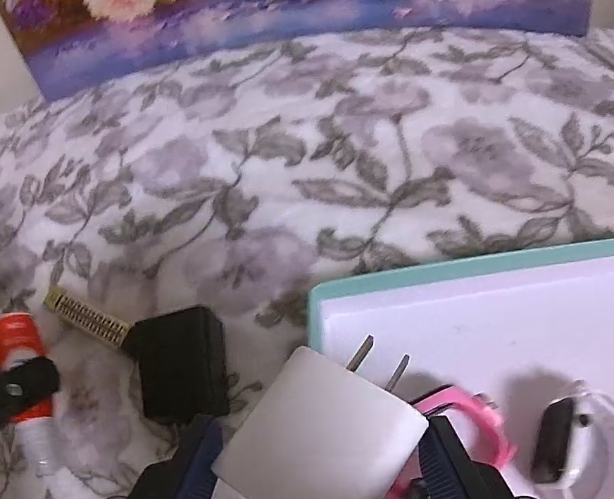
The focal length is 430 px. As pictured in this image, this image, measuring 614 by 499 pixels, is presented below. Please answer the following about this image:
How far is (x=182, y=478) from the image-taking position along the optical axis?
80mm

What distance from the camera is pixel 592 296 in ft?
0.643

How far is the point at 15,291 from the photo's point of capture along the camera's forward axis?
0.933 feet

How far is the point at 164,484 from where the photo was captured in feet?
0.255

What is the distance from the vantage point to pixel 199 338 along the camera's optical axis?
20.1 centimetres

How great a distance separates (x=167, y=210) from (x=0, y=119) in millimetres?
406

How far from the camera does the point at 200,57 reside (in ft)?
1.311

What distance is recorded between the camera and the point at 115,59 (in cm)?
40.2

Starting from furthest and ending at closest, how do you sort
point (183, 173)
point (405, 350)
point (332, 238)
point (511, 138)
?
point (183, 173)
point (511, 138)
point (332, 238)
point (405, 350)

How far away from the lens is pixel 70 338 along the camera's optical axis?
24.9cm

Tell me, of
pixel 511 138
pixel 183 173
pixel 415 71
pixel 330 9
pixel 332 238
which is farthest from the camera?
pixel 330 9

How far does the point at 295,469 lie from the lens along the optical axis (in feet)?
0.296

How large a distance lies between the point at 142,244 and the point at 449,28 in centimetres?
32.7

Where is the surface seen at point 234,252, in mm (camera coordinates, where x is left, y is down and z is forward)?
(43, 1, 256)

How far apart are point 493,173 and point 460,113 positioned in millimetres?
59

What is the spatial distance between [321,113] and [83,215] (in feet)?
0.640

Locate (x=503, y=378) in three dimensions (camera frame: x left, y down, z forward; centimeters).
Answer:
(-9.4, 5.9, 18.5)

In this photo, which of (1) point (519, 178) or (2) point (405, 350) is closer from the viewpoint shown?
(2) point (405, 350)

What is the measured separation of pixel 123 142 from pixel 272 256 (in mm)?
197

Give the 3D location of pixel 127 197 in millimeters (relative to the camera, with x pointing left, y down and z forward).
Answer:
(133, -42, 301)

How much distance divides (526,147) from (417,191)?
8.8 centimetres

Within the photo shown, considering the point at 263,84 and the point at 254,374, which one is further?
the point at 263,84
